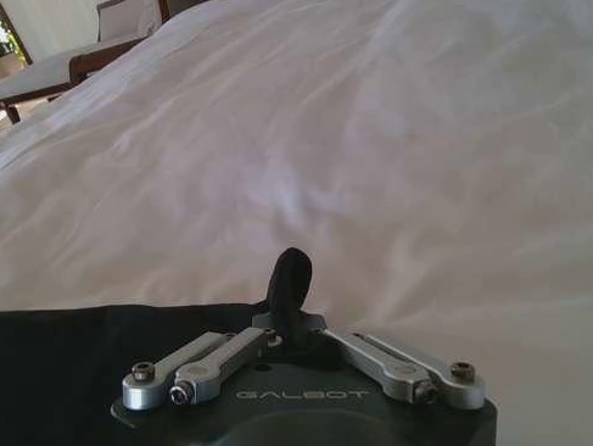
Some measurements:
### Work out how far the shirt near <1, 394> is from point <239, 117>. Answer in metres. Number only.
0.324

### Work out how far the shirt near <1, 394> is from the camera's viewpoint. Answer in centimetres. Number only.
23.9

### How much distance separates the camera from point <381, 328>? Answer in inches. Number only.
8.5

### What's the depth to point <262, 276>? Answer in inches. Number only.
11.0

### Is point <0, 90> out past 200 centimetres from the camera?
yep

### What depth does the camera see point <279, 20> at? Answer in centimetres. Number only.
82.0

